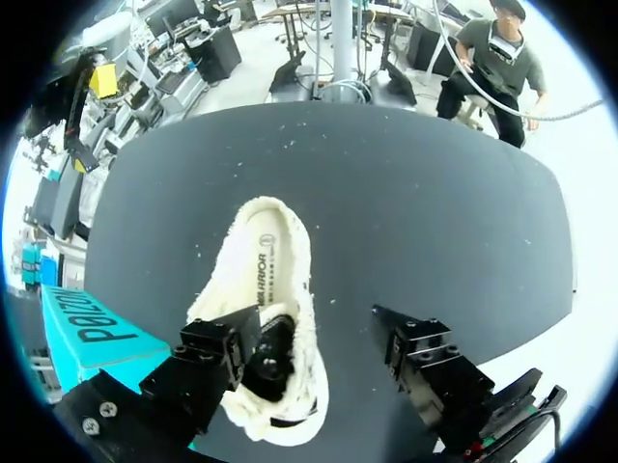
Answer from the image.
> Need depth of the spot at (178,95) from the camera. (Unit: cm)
About 112.4 centimeters.
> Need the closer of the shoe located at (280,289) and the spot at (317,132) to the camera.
The shoe located at (280,289) is closest.
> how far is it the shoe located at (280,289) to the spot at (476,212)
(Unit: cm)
Best guess: 26.3 centimeters.
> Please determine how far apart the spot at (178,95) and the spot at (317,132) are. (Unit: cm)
About 179.1 centimeters apart.
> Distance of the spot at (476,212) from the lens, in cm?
The camera is 20.9 centimeters from the spot at (476,212).
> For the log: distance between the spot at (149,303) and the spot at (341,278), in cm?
That's roughly 28.2 centimeters.
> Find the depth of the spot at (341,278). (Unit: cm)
About 20.8 centimeters.
